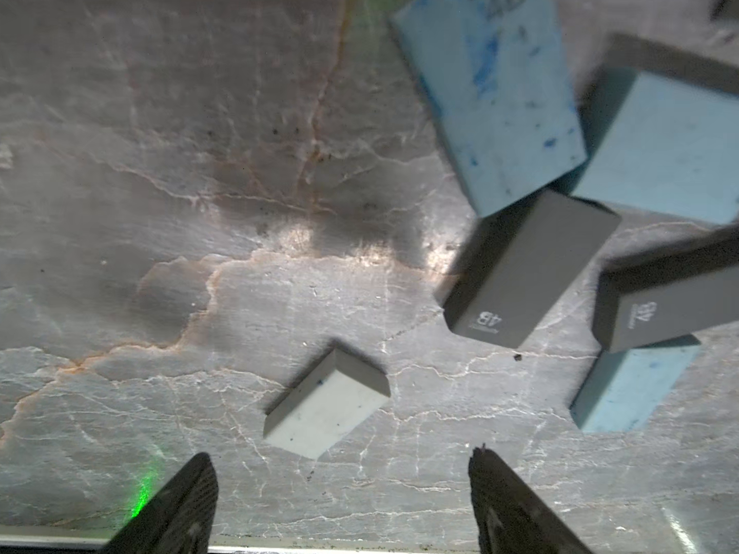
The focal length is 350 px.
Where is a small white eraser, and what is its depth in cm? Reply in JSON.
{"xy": [340, 394], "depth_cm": 11.5}
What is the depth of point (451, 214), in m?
0.09
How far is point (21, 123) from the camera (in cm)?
7.3
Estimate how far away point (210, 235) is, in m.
0.09
